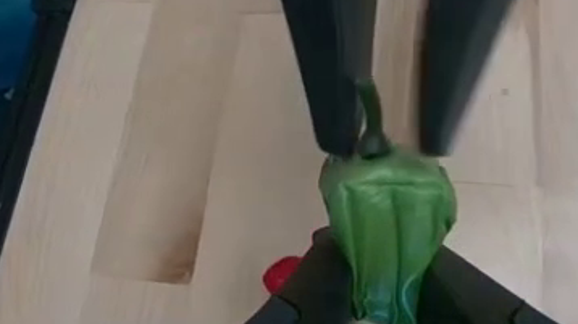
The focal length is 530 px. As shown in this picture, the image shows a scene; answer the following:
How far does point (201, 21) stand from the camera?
0.26 m

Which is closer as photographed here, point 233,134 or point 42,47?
point 233,134

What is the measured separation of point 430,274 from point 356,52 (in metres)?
0.04

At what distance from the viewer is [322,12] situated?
0.08 meters

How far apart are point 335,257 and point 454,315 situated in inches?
0.93

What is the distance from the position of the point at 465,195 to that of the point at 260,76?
0.11 metres

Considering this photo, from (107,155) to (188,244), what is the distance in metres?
0.06

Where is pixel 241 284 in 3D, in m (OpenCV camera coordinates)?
(-0.019, 0.050, 0.217)

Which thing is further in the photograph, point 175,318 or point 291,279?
point 175,318

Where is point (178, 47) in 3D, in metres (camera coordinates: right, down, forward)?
(-0.053, -0.056, 0.261)

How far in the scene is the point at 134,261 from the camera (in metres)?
0.23

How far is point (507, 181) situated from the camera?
0.21 m

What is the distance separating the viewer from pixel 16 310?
0.767ft

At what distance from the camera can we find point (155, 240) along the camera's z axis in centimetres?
23.1

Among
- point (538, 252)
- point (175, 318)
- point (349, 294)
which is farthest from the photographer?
point (175, 318)

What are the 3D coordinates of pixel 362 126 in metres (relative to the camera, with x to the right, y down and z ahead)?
(0.013, -0.006, 0.092)

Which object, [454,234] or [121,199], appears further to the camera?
[121,199]

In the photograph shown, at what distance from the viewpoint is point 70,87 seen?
0.27 m

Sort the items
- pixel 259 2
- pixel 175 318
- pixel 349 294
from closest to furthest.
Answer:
pixel 349 294 → pixel 175 318 → pixel 259 2

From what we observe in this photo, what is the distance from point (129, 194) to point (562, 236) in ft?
0.60

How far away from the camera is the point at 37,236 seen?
24.3cm

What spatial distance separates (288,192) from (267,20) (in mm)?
88

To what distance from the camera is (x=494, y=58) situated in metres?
0.23
